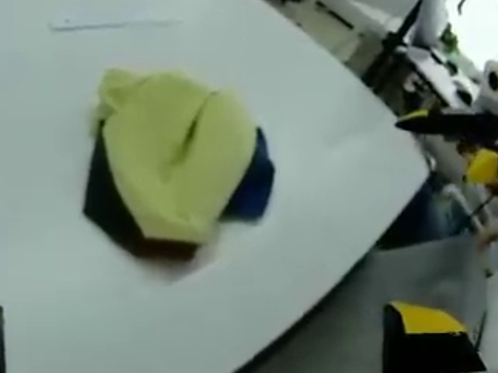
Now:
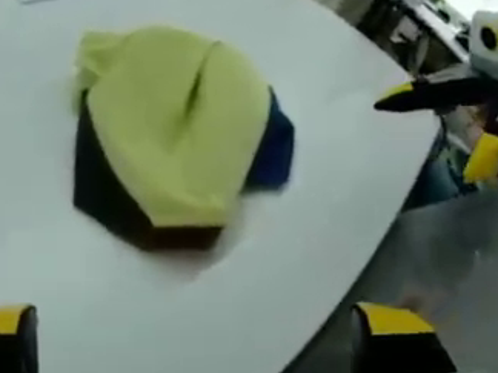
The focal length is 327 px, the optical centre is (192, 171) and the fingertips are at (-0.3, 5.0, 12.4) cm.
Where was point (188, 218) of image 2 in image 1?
[173, 234]
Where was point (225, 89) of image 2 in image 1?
[215, 134]
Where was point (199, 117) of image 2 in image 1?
[191, 155]
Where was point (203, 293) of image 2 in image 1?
[179, 297]
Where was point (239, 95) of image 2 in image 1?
[226, 140]
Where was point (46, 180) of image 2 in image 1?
[63, 190]
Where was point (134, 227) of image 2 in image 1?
[130, 236]
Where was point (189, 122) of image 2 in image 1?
[184, 158]
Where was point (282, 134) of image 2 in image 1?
[263, 174]
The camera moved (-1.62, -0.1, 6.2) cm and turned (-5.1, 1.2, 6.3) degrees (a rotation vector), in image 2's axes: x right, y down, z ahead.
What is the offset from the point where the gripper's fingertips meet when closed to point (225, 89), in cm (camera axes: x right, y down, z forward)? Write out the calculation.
Same point in image 1: (215, 134)
Lens distortion: small
Corrected for the turn = (215, 134) rotated by (5.1, -1.2, -6.3) degrees = (203, 102)
Parallax in x = 203 - 225 = -22 px
Pixels from centre = 203 - 192 = 11 px
Depth = (focal length * move right - pixels from centre * move ahead) / parallax = (327 * (-1.62) - 11 * 6.2) / (-22) = (-529.74 - 68.2) / (-22) = -597.94 / (-22) = 27.2 cm
Right of the camera ~ 2.8 cm
Down from the camera ~ -7.0 cm
Offset = (right, down, depth) - fingertips = (2.8, -7.0, 27.2) - (-0.3, 5.0, 12.4) = (3.1, -12.0, 14.8) cm
Between the fingers? no
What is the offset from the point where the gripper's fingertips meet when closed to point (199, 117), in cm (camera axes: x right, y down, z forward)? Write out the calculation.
Same point in image 1: (191, 155)
Lens distortion: small
Corrected for the turn = (191, 155) rotated by (5.1, -1.2, -6.3) degrees = (181, 126)
Parallax in x = 181 - 199 = -18 px
Pixels from centre = 181 - 192 = -11 px
Depth = (focal length * move right - pixels from centre * move ahead) / parallax = (327 * (-1.62) - (-11) * 6.2) / (-18) = (-529.74 - (-68.2)) / (-18) = -461.54 / (-18) = 25.6 cm
Right of the camera = (x - centre x) * depth / focal length = (199 - 192) * 25.6 / 327 = 0.5 cm
Down from the camera = (y - centre y) * depth / focal length = (117 - 171) * 25.6 / 327 = -4.2 cm
Offset = (right, down, depth) - fingertips = (0.5, -4.2, 25.6) - (-0.3, 5.0, 12.4) = (0.8, -9.2, 13.2) cm
Between the fingers? no
